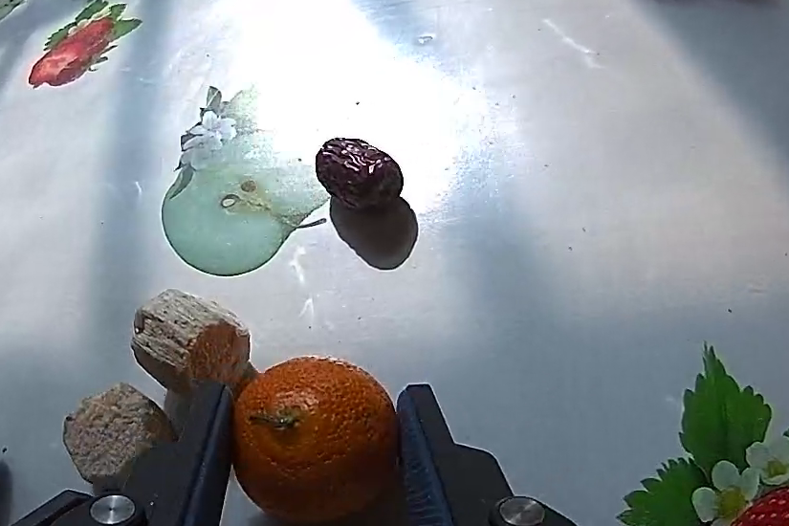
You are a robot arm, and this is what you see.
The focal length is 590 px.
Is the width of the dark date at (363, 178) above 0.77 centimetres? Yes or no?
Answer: Yes
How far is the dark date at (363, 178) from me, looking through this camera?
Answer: Looks like 15.6 centimetres.
